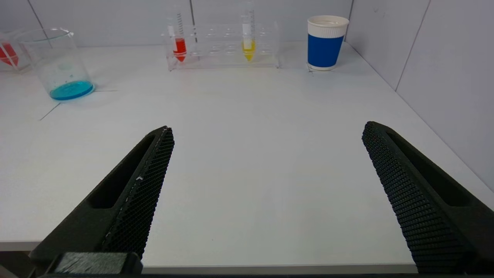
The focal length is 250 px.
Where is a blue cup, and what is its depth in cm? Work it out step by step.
Location: (326, 27)
Edge pixels: (328, 15), (328, 70)
Size in the image = 70 - 15 = 55 px
Actual size ~ 10.9 cm
Distance from the camera = focal length * actual size / size in the image = 250 * 10.9 / 55 = 49.5 cm
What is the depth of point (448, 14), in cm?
31.8
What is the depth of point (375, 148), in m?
0.113
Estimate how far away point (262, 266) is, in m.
0.207
